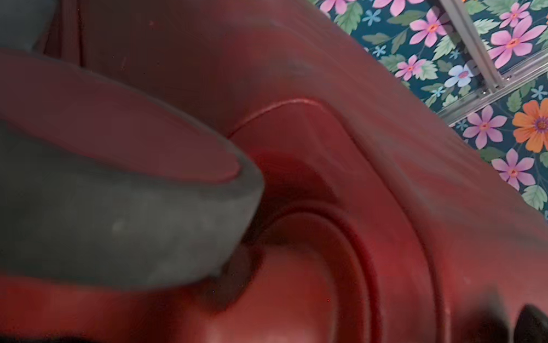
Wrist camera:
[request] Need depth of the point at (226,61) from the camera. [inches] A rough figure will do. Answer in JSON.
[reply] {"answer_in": 5}
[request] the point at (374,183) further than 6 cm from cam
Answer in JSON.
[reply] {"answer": true}
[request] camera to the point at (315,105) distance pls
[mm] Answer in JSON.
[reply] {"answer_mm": 110}
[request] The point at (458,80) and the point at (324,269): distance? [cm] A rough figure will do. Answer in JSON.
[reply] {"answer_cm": 86}
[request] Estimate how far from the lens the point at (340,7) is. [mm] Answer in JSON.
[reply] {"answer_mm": 568}
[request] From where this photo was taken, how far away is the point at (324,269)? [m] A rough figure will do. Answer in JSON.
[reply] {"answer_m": 0.08}
